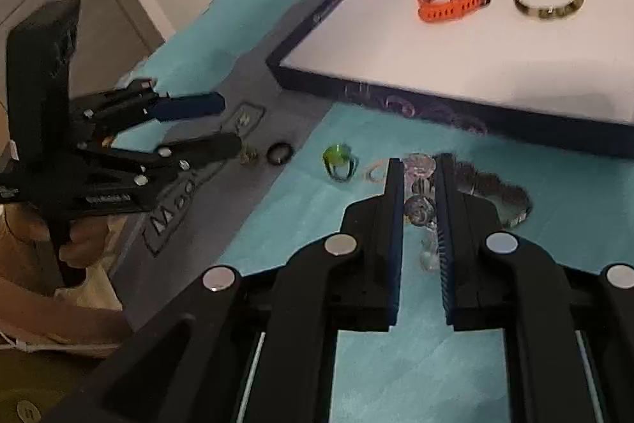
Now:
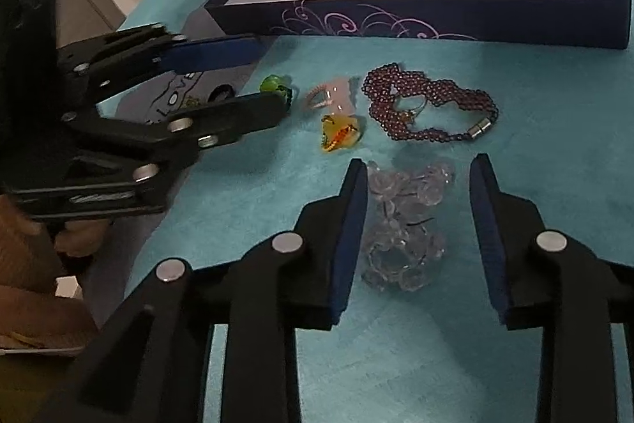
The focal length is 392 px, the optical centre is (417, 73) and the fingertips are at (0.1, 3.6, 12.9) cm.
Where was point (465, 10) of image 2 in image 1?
[512, 119]
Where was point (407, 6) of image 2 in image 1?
[462, 105]
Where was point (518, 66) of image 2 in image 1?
[550, 168]
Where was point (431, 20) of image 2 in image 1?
[482, 118]
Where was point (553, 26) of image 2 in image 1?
[583, 141]
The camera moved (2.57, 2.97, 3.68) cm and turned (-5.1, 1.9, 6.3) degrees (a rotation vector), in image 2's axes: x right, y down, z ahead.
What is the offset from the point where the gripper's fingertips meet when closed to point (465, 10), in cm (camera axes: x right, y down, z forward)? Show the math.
In image 1: (512, 119)
Lens distortion: small
With the camera's turn undone = (512, 119) rotated by (5.1, -1.9, -6.3) degrees = (500, 74)
Disparity in y = 74 − 10 = 64 px
Pixels from centre = 74 − 73 = 1 px
Depth = (focal length × move down − pixels from centre × move ahead) / disparity = (392 × 2.97 − 1 × 3.68) / 64 = (1164.24 − 3.68) / 64 = 1160.56 / 64 = 18.1 cm
Right of the camera = (x − centre x) × depth / focal length = (465 − 417) × 18.1 / 392 = 2.2 cm
Down from the camera = (y − centre y) × depth / focal length = (10 − 73) × 18.1 / 392 = -2.9 cm
From the fingertips = (right, down, depth) − fingertips = (2.2, -2.9, 18.1) − (0.1, 3.6, 12.9) = (2.1, -6.5, 5.2) cm
Between the fingers? no
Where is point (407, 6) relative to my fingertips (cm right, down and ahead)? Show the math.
In image 1: (462, 105)
Lens distortion: small
With the camera's turn undone = (462, 105) rotated by (5.1, -1.9, -6.3) degrees = (450, 66)
Disparity in y = 66 − 6 = 60 px
Pixels from centre = 66 − 73 = -7 px
Depth = (focal length × move down − pixels from centre × move ahead) / disparity = (392 × 2.97 − (-7) × 3.68) / 60 = (1164.24 − (-25.76)) / 60 = 1190 / 60 = 19.8 cm
Right of the camera = (x − centre x) × depth / focal length = (407 − 417) × 19.8 / 392 = -0.5 cm
Down from the camera = (y − centre y) × depth / focal length = (6 − 73) × 19.8 / 392 = -3.4 cm
From the fingertips = (right, down, depth) − fingertips = (-0.5, -3.4, 19.8) − (0.1, 3.6, 12.9) = (-0.6, -7.0, 6.9) cm
Between the fingers? no
